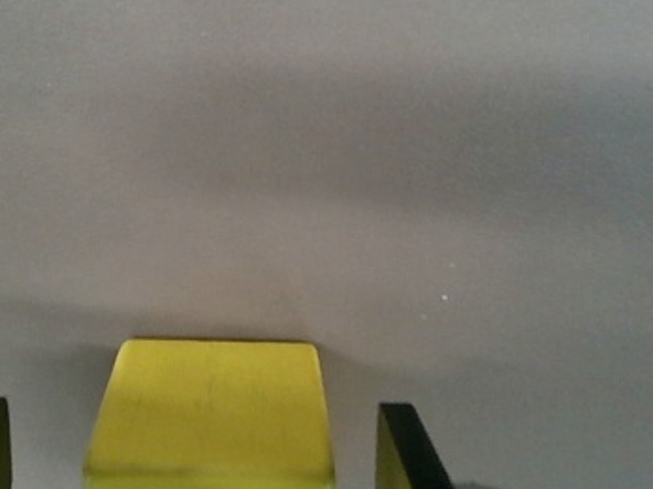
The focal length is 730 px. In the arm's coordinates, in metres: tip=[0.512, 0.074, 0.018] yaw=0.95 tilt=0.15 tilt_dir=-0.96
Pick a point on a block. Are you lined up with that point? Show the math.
Block: pixel (207, 471)
Where the gripper would land: (199, 429)
Offset right in the image ≈ 0.004 m
Offset up in the image ≈ 0.007 m, after correcting for the viewing angle (in raw pixels, the point is below the landing spot)
Image right, in the arm's axes = (cos(yaw), sin(yaw)) = (cos(0.95), sin(0.95)) = (0.582, 0.813)
Image up, in the arm's axes = (-sin(yaw), cos(yaw)) = (-0.813, 0.582)
Move = offset right · image right + offset up · image up = 0.004 · (0.582, 0.813) + 0.007 · (-0.813, 0.582) = (-0.003, 0.007) m
Goal = tip + move = (0.512, 0.074) + (-0.003, 0.007) = (0.509, 0.081) m
Length of the move = √((-0.003)² + 0.007²) = 0.008 m
Lined up (within 0.02 m)? 0.008 < 0.02, so yes
